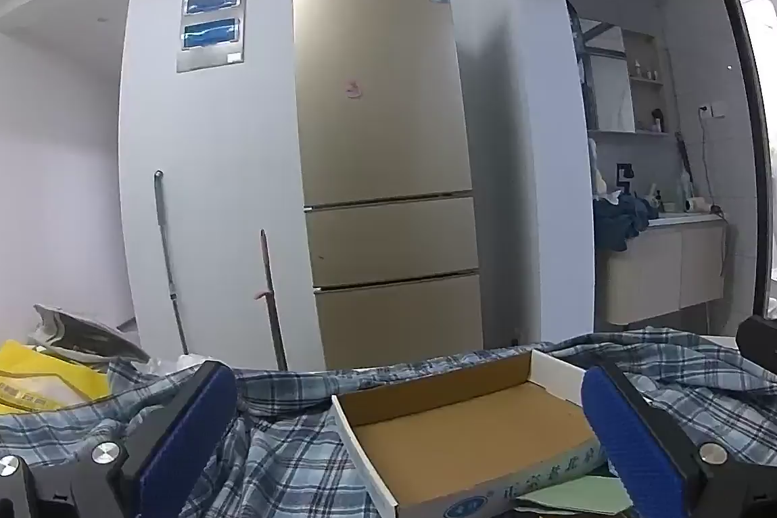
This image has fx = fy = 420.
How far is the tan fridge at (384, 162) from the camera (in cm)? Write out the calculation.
Actual size ~ 51.0 cm
Edge pixels: (302, 171), (467, 154)
Size in the image = sqrt((467 - 302)**2 + (171 - 154)**2) = 166 px
Depth = focal length * actual size / size in the image = 420 * 51.0 / 166 = 129.0 cm
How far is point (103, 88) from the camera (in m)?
2.726
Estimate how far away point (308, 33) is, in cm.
115.8
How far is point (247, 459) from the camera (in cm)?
30.8
